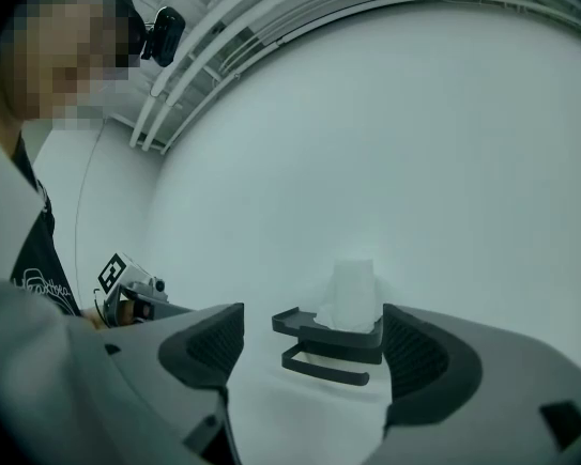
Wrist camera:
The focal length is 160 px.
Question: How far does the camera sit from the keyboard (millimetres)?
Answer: not in the image

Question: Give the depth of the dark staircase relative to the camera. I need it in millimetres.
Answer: not in the image

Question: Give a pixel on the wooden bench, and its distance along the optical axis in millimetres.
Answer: no wooden bench in this image

Question: What depth does the camera see pixel [305, 157] at (millimetres)?
Answer: approximately 397 millimeters

